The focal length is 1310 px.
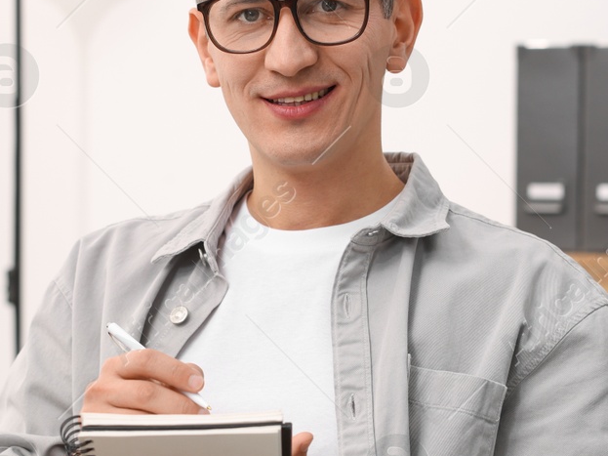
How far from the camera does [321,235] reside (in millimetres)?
1510

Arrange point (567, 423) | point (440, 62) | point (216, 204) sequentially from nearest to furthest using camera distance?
point (567, 423)
point (216, 204)
point (440, 62)

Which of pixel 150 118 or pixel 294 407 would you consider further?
pixel 150 118

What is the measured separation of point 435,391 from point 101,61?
219cm

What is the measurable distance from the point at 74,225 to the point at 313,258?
6.60 feet

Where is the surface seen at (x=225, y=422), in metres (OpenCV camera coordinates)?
(-0.06, 0.16, 1.08)

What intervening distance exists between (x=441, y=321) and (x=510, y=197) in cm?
155

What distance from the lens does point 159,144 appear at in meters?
3.32

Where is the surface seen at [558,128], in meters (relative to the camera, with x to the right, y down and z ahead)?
(0.46, -0.18, 2.43)

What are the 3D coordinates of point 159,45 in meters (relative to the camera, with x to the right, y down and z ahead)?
(-0.37, -0.46, 3.32)

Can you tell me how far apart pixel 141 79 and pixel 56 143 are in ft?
0.98

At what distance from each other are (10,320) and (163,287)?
2.02 metres

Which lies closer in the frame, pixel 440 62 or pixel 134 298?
pixel 134 298

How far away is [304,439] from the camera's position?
1.21 m

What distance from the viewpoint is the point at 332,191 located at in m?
1.52

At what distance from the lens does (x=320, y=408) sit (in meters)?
1.38

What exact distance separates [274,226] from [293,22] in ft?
0.82

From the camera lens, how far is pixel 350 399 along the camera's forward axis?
138 centimetres

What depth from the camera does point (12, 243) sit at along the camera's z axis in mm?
3441

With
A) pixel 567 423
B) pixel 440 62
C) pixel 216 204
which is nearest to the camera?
pixel 567 423

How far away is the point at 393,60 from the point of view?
159 centimetres

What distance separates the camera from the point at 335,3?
1476 mm
